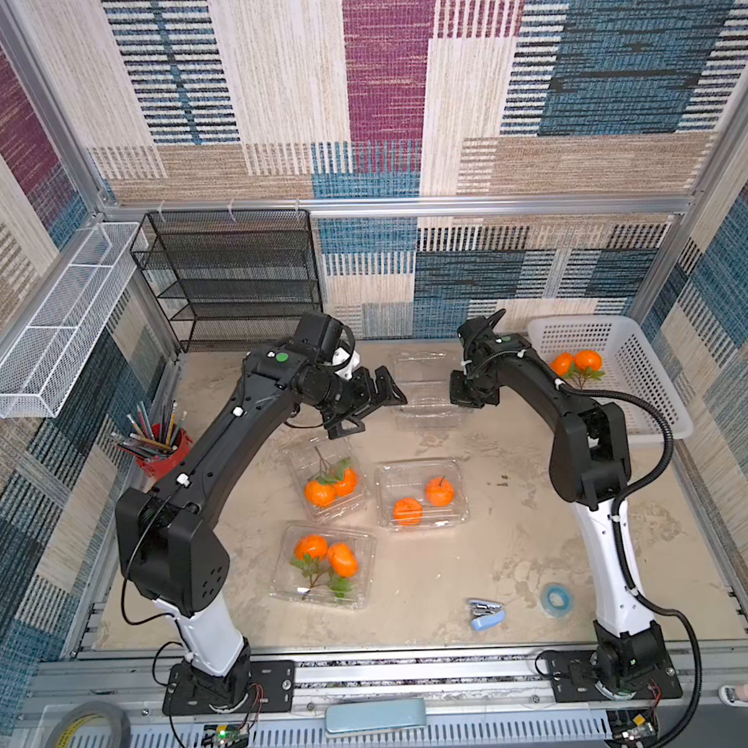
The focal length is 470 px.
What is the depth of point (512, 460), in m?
1.008
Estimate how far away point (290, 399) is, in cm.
56.5
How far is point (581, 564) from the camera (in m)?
0.870
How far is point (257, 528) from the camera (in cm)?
91.5
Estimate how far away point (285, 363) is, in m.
0.582
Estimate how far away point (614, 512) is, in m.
0.648
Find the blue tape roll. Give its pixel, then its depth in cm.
(556, 601), 83.0 cm
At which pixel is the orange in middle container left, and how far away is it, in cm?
(407, 511), 88.8 cm
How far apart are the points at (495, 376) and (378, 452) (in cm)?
34.5
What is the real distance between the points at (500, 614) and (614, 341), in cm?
71.6
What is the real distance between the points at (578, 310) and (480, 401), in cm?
46.6
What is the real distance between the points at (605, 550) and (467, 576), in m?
0.283
